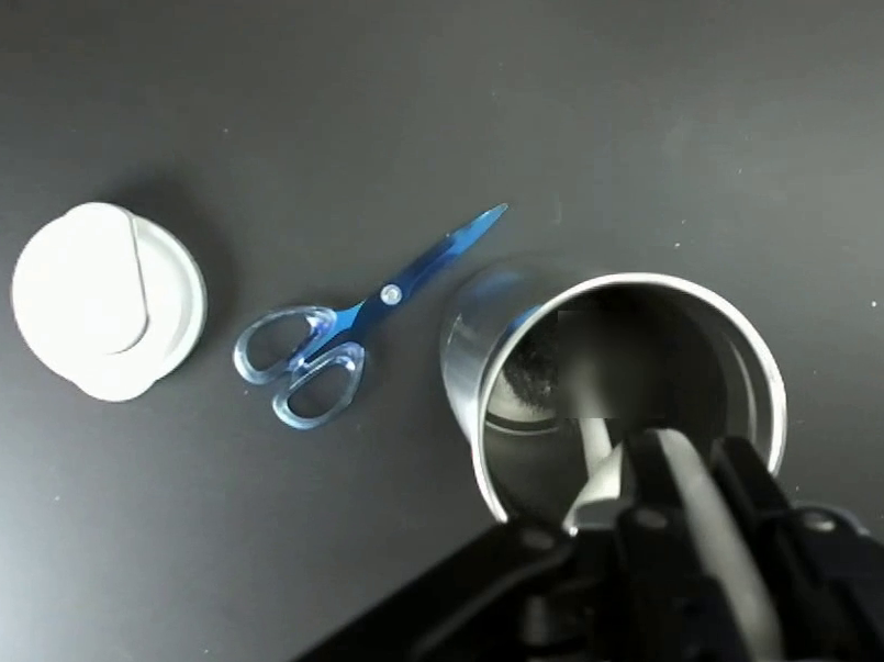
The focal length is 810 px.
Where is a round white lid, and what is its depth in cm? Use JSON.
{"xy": [109, 283], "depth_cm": 39.2}
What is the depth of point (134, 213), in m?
0.401
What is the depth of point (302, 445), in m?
0.432
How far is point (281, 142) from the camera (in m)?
0.405
